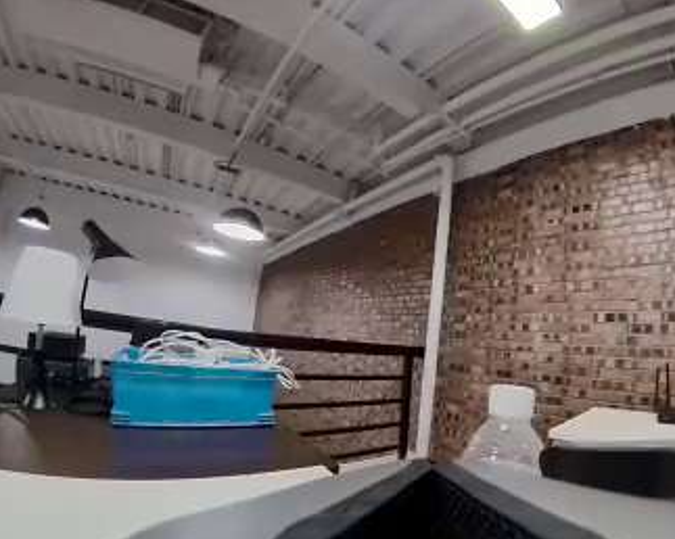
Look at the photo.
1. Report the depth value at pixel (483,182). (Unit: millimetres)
2112
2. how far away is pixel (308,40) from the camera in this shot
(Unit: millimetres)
1707
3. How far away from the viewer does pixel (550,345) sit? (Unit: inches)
56.0
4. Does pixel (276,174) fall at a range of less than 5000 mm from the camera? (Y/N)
Y
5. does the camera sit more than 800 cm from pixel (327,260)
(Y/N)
N
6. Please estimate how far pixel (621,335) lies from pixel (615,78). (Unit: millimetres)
1489
